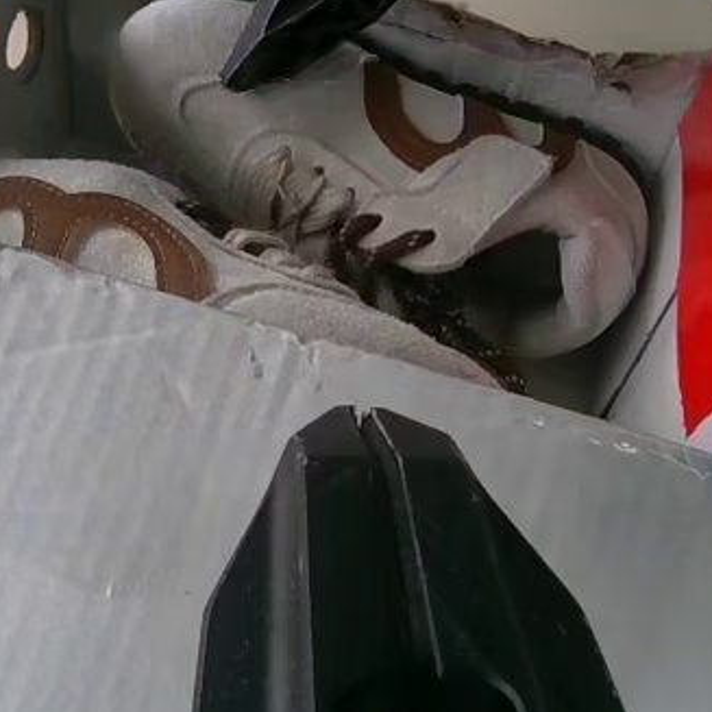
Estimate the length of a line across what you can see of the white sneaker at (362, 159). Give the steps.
Actual size ≈ 13.9 cm
Endpoints: (120, 46), (635, 287)
Size in the image = √((635 − 120)² + (287 − 46)²) = 569 px
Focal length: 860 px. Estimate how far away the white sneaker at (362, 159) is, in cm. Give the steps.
Depth = focal length × actual size / size in the image = 860 × 13.9 / 569 = 21.0 cm
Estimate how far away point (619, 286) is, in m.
0.19
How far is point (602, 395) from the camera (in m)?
0.21
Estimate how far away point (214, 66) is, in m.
0.21
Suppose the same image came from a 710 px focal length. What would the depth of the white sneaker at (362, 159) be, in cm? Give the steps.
Depth = focal length × actual size / size in the image = 710 × 13.9 / 569 = 17.3 cm
